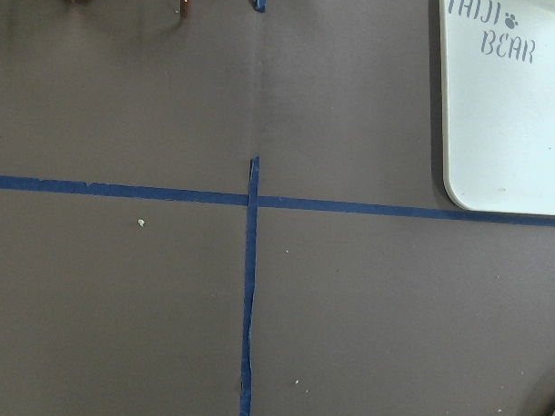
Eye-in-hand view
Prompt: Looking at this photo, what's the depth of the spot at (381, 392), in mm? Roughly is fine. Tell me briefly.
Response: Roughly 397 millimetres.

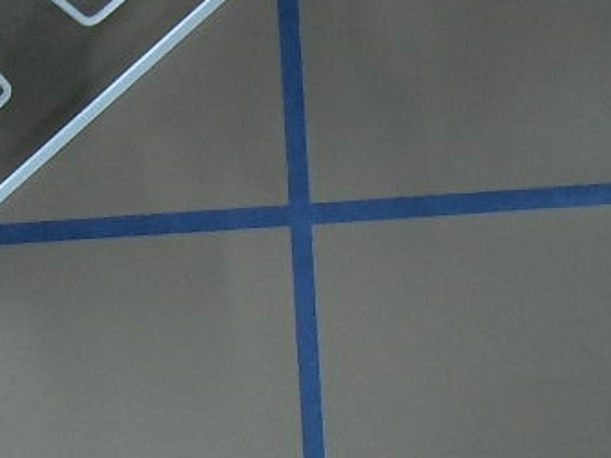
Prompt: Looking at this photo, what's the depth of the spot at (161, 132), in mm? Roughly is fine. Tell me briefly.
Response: Roughly 392 millimetres.

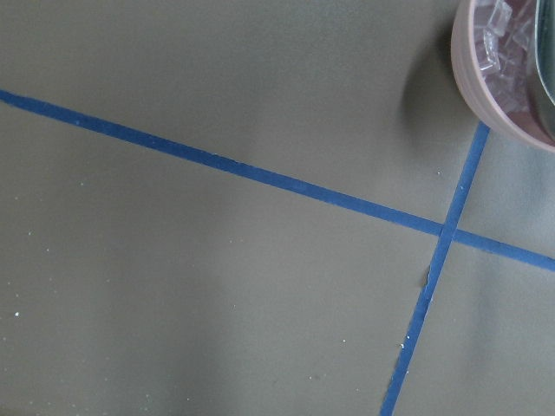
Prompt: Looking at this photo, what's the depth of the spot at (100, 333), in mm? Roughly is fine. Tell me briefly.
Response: Roughly 301 millimetres.

